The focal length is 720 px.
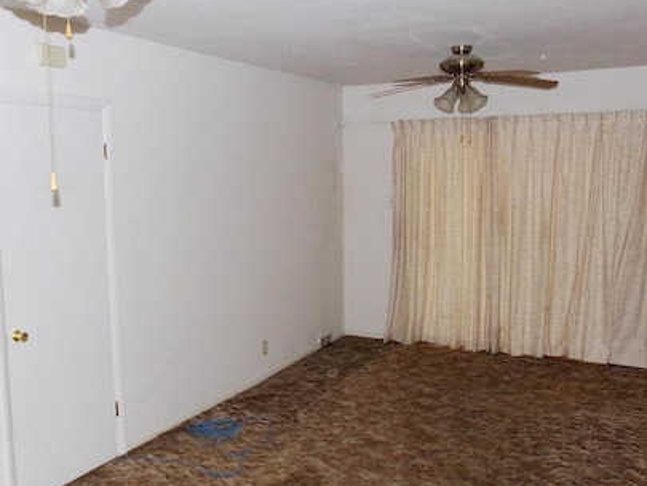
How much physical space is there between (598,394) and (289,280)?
251 cm

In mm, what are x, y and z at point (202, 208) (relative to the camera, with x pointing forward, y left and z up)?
(4806, 809, 227)

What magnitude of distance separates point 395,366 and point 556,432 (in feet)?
5.59

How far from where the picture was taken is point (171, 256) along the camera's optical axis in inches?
179

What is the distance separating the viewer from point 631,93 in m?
5.84

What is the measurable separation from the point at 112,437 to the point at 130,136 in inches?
68.4

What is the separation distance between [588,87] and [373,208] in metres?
2.12

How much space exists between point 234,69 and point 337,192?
2.05 meters

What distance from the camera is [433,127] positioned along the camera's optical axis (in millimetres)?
6511

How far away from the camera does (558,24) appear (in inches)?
156

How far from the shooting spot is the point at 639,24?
4028 mm

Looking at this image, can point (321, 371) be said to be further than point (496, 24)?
Yes

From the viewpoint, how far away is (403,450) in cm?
428

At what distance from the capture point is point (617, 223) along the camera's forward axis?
5.92 meters

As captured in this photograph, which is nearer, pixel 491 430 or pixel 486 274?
pixel 491 430

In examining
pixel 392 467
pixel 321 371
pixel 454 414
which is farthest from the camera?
pixel 321 371

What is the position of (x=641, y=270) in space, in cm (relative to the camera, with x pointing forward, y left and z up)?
(587, -253, -23)

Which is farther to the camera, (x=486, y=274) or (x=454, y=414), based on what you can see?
(x=486, y=274)

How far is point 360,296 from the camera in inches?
278

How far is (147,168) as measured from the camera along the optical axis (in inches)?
169

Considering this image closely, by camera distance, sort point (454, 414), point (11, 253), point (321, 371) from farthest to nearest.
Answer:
point (321, 371) > point (454, 414) > point (11, 253)

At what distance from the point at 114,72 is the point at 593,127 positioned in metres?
3.83

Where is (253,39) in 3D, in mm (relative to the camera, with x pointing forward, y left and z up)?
(4211, 407, 1169)
